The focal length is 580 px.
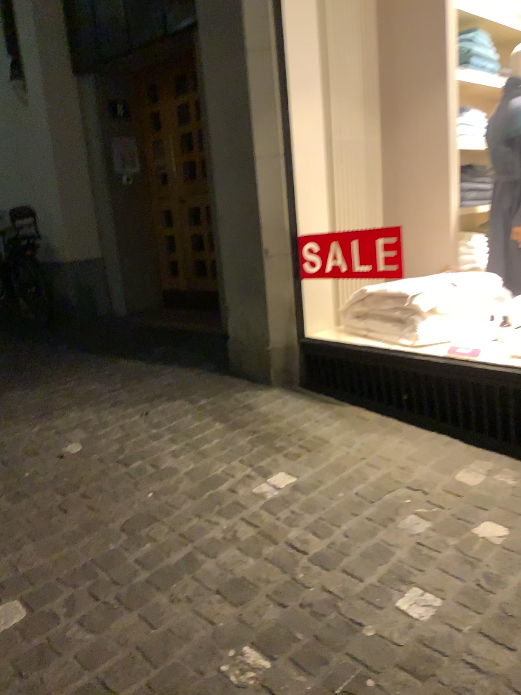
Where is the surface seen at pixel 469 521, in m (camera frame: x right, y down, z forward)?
(0.74, 0.64, 2.04)

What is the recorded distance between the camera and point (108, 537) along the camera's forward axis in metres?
2.07

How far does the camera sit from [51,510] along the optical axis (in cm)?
228

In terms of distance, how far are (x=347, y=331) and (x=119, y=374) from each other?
1.57 metres

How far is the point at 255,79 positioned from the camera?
3.09 metres

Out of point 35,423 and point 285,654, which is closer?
point 285,654

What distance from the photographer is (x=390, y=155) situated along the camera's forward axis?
149 inches

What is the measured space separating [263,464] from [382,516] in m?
0.62

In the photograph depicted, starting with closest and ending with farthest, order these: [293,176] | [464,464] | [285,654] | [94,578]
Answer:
[285,654] < [94,578] < [464,464] < [293,176]

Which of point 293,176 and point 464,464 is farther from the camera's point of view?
point 293,176

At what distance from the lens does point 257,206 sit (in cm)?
324

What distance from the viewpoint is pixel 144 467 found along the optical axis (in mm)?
2586

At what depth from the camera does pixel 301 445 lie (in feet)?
8.83

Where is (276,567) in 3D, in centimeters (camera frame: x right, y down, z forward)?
(6, 73, 186)

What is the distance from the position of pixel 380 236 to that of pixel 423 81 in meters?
1.34

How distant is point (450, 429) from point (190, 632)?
1839 millimetres

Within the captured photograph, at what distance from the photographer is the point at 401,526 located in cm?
203

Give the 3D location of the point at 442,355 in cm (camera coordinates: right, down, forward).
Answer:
(85, 7, 271)

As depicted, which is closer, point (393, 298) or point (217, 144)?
point (393, 298)

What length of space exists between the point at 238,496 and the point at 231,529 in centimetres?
23

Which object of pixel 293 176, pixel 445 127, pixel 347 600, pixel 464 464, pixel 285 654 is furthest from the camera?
pixel 445 127

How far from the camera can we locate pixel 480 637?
1.55 metres

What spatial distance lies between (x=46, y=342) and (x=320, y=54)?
3.11 meters
